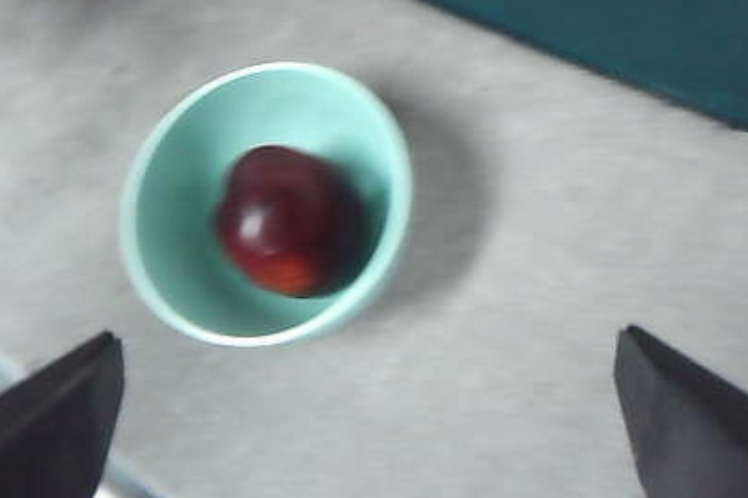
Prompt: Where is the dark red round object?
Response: In the light teal bowl

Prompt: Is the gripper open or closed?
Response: Open

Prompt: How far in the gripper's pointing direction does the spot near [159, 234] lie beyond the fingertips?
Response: 21.3 cm

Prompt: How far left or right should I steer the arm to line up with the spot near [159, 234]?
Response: left by 8.9 cm

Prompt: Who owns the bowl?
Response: I can't tell who owns the bowl from the photo.

